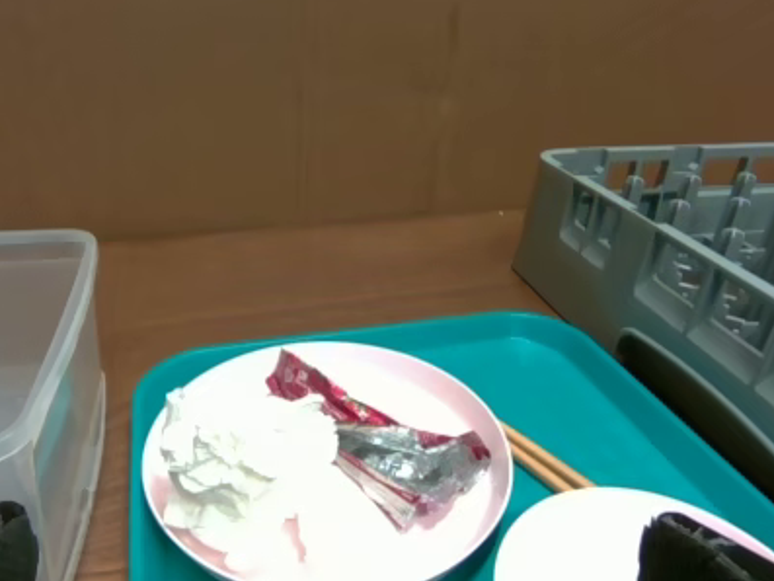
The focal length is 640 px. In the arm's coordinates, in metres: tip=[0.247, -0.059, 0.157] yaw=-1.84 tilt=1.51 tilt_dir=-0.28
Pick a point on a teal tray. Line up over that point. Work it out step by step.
Teal tray: pixel (544, 377)
Where the gripper would land: below the image
Gap right in the image ~ 0.144 m
Gap up in the image ~ 0.278 m
Image right, in the arm's axes = (cos(yaw), sin(yaw)) = (cos(-1.84), sin(-1.84)) = (-0.266, -0.964)
Image up, in the arm's axes = (-sin(yaw), cos(yaw)) = (0.964, -0.266)
Move = gap right * image right + gap up * image up = 0.144 * (-0.266, -0.964) + 0.278 * (0.964, -0.266) = (0.230, -0.213) m
Goal = tip + move = (0.247, -0.059) + (0.230, -0.213) = (0.477, -0.272) m
Distance to move = sqrt(0.230**2 + (-0.213)**2) = 0.313 m
Lined up already (within 0.02 m)? 0.313 >= 0.02, so no
